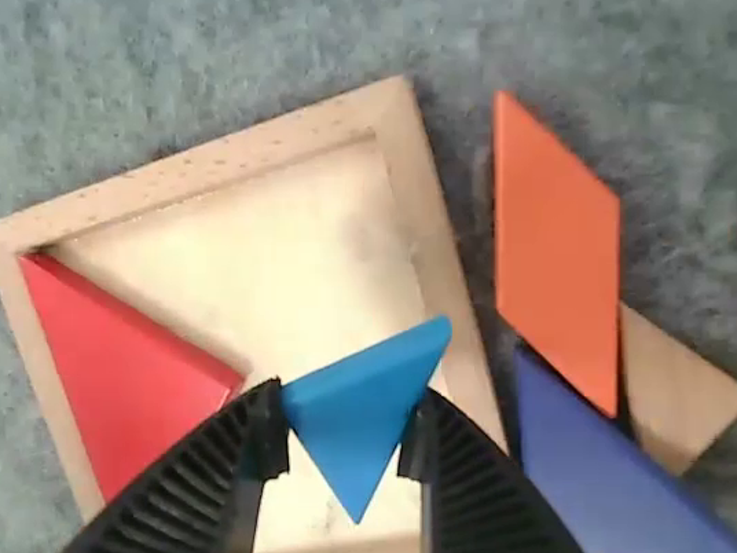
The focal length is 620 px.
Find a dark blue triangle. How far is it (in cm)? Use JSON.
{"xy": [604, 472], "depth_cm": 13.8}
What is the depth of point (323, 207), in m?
0.15
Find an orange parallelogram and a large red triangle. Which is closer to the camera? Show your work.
Orange parallelogram: pixel (556, 246), depth ≈ 13.7 cm
Large red triangle: pixel (123, 362), depth ≈ 17.2 cm
Compare the depths: 13.7 < 17.2
Closer to the camera: orange parallelogram
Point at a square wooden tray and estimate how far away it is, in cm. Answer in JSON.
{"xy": [198, 178], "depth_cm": 15.7}
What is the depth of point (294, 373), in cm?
16.5
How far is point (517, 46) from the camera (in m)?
0.14
